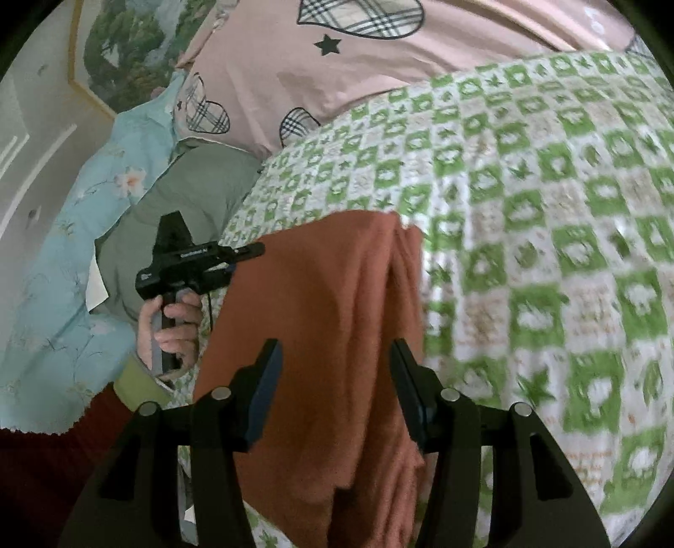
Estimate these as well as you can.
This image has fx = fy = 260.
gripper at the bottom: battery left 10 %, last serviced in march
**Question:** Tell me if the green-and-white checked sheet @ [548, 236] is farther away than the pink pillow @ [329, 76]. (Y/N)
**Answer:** N.

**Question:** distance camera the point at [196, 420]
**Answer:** 6.1 cm.

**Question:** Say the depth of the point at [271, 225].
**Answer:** 44.4 cm.

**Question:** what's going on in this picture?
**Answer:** a black gripper is held over a rust-coloured cloth on a bed with a checked sheet, while a hand on the left holds another black device near the cloth's edge.

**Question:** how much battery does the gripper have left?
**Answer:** the gripper has 10 % battery left.

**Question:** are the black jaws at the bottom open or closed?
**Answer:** open

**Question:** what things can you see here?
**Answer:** a rust-coloured cloth, a green-and-white checked sheet, a pink pillow with hearts, a grey-green pillow, a light blue floral cloth, a framed picture and a hand holding a black device.

